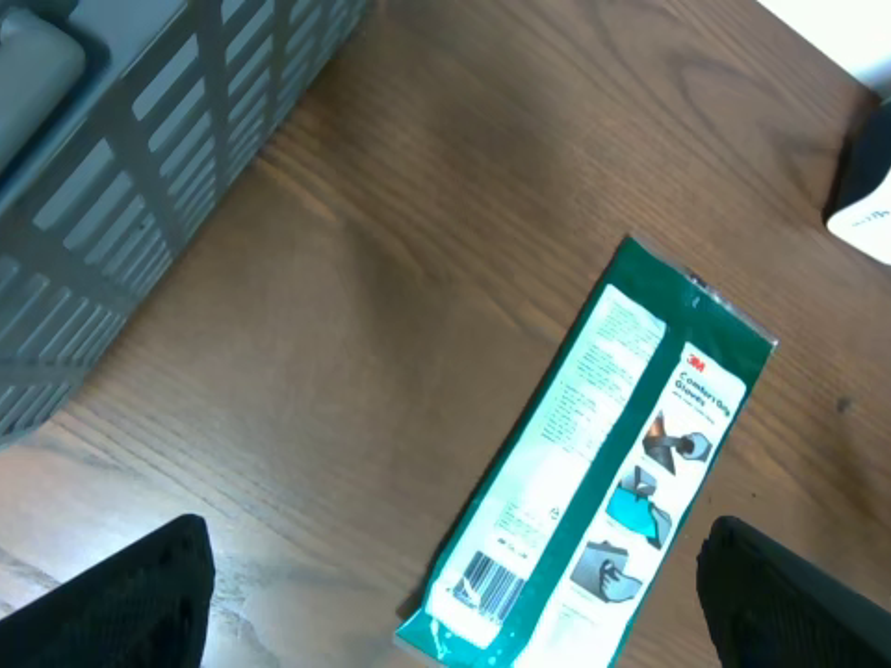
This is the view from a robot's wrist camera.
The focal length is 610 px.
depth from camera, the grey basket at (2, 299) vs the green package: closer
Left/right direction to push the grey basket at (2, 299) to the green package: right.
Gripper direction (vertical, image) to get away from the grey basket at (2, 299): down.
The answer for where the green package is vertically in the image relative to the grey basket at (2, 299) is down.
